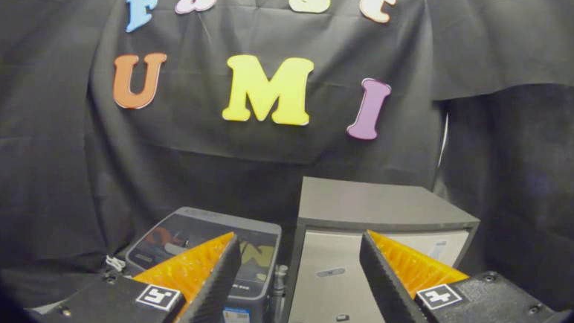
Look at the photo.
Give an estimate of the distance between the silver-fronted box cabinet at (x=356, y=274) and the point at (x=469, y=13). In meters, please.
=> 1.072 m
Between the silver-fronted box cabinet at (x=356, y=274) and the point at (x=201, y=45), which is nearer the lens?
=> the silver-fronted box cabinet at (x=356, y=274)
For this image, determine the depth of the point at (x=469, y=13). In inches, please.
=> 21.7 in
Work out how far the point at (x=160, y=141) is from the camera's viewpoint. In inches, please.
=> 38.8 in
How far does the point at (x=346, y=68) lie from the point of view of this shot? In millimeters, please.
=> 864 mm
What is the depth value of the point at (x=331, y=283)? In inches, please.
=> 17.9 in
